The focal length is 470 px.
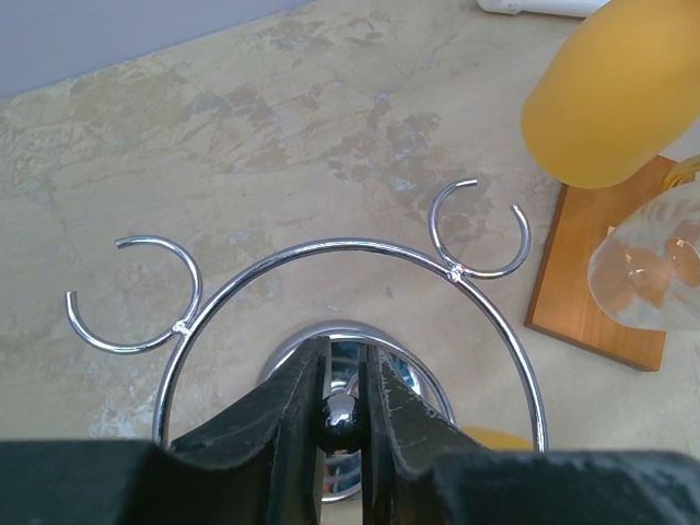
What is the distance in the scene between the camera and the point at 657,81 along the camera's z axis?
198 millimetres

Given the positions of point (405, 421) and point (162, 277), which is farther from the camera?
point (162, 277)

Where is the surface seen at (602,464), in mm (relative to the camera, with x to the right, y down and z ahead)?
(18, 14, 32)

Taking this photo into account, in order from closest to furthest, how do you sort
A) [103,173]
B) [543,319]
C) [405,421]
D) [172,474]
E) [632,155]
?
[172,474]
[405,421]
[632,155]
[543,319]
[103,173]

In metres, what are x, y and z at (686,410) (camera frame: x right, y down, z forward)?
(0.305, 0.134, 0.408)

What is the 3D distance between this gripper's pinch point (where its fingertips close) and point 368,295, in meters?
0.28

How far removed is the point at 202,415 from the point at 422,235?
0.25m

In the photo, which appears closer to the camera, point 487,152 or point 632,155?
point 632,155

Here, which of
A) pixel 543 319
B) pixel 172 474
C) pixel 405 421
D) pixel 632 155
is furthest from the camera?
pixel 543 319

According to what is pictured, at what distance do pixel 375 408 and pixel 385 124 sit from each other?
16.82 inches

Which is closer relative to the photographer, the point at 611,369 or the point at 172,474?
the point at 172,474

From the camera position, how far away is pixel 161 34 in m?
0.48

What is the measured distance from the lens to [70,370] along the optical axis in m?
0.40

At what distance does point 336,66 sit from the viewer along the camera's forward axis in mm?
496

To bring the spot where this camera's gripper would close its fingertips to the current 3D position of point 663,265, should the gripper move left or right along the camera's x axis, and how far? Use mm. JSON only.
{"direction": "right", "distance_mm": 140}

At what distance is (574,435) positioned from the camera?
1.311 ft

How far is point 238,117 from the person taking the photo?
1.562ft

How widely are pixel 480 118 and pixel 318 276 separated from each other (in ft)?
0.78

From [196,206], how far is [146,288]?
8.8cm

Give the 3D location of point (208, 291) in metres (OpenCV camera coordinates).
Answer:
(-0.127, 0.026, 0.426)

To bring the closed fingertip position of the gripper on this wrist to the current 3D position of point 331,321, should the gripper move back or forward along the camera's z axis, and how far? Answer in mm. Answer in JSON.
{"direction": "forward", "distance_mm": 274}

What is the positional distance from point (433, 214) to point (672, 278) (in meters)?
0.26

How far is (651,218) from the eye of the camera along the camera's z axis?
8.22 inches

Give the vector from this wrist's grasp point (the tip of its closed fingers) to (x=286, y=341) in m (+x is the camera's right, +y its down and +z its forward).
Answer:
(-0.054, 0.044, 0.267)

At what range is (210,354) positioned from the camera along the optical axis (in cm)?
41.1

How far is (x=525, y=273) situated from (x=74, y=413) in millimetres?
414

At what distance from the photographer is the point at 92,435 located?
390 mm
